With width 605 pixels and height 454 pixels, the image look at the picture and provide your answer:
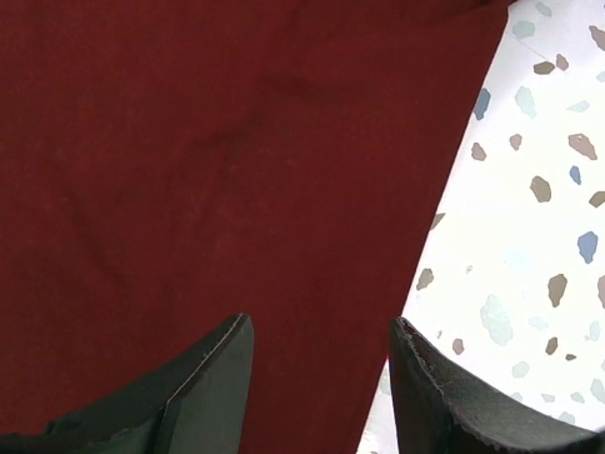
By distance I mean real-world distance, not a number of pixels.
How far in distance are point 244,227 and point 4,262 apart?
0.385 feet

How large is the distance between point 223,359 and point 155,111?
191 mm

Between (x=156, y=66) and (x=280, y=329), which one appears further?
(x=156, y=66)

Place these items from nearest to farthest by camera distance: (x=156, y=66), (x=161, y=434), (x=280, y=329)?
(x=161, y=434) < (x=280, y=329) < (x=156, y=66)

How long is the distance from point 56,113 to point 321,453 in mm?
220

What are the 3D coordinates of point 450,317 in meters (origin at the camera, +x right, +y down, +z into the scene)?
(0.080, 0.048, 0.254)

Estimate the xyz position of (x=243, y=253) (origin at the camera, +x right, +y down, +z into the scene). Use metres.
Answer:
(-0.030, 0.014, 0.255)

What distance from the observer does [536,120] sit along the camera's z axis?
0.907 feet

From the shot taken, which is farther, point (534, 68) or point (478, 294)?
point (534, 68)

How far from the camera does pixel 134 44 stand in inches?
10.73

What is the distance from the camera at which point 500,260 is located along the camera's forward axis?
0.856 feet

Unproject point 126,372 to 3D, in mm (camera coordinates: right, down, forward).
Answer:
(-86, 71, 243)

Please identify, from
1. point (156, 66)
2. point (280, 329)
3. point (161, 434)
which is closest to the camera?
point (161, 434)

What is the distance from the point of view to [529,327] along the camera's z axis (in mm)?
255

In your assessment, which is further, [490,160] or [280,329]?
[490,160]

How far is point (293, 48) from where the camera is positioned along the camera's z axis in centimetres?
27.6

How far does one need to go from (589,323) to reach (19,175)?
31.2 centimetres

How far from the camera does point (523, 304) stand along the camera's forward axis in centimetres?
25.7

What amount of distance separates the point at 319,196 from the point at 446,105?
3.59 inches

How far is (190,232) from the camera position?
0.26 metres

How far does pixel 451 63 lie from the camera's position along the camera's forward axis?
278mm

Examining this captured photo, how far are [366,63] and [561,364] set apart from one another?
20.0 cm

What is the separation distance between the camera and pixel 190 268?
253 mm
